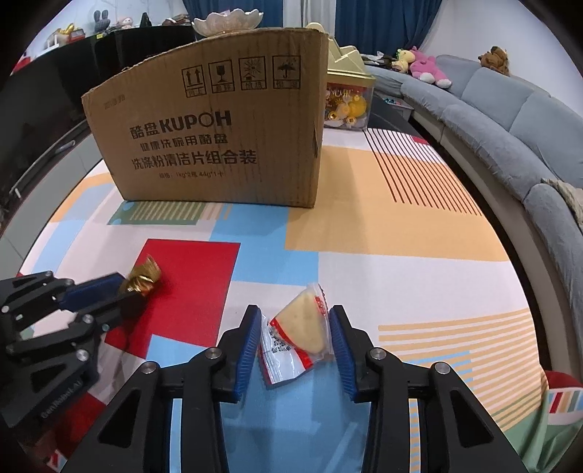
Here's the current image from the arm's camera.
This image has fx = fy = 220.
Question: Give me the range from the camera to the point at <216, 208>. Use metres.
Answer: 0.202 m

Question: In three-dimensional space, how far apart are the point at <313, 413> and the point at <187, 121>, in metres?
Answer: 0.211 m

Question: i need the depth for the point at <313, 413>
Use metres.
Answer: 0.099 m

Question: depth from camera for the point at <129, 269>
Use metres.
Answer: 0.157 m

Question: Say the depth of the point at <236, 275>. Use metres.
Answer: 0.157 m

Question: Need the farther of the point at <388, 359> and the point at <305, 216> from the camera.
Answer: The point at <305, 216>

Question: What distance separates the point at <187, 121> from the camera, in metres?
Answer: 0.135 m

